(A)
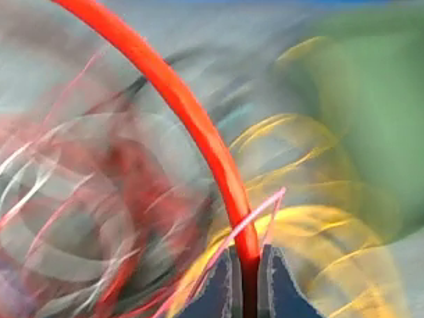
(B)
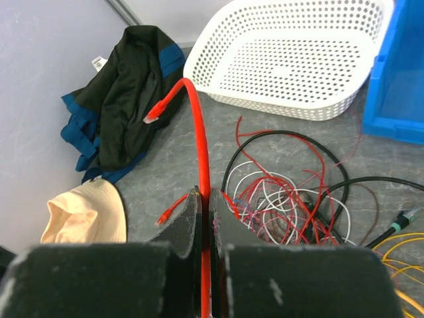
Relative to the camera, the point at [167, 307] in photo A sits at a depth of 35.5 centimeters.
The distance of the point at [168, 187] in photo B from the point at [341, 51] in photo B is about 43.7 centimeters.
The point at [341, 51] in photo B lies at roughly 48.7 centimeters from the camera.
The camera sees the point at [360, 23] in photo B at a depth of 46.2 centimeters.
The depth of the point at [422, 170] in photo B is 35.7 centimeters.
